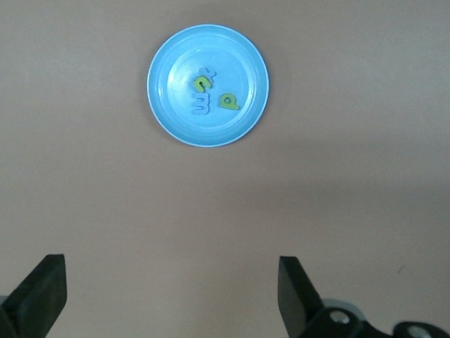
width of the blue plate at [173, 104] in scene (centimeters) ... 20.0
